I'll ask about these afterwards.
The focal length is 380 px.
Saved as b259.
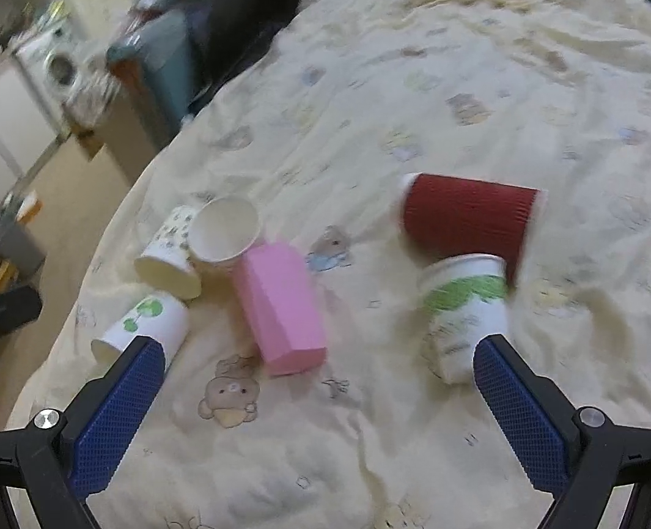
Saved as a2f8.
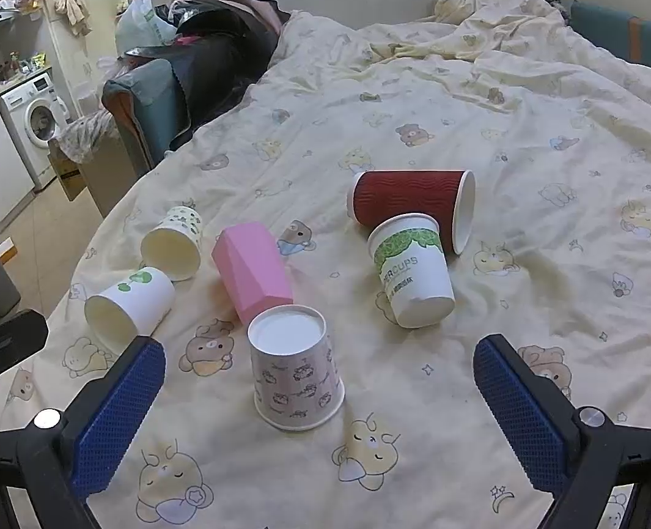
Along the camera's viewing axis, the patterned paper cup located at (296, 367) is 23.4 cm out.
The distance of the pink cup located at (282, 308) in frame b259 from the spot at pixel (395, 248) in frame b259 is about 13.4 cm.
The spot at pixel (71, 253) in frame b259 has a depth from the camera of 128.3 cm.
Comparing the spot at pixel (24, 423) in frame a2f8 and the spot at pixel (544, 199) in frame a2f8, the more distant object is the spot at pixel (544, 199) in frame a2f8.
